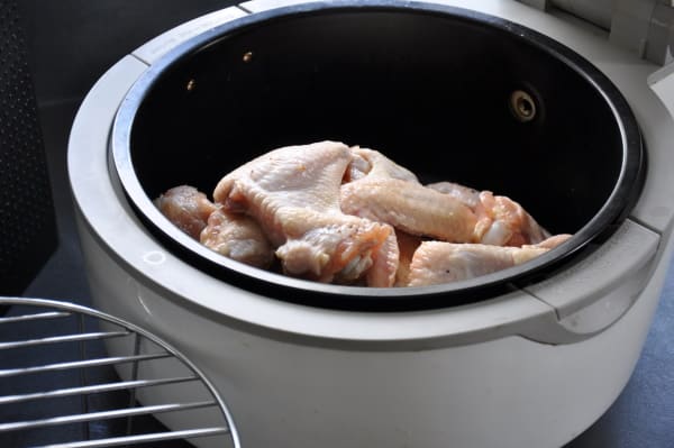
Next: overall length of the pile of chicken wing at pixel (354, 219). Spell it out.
two hundred fifteen millimetres

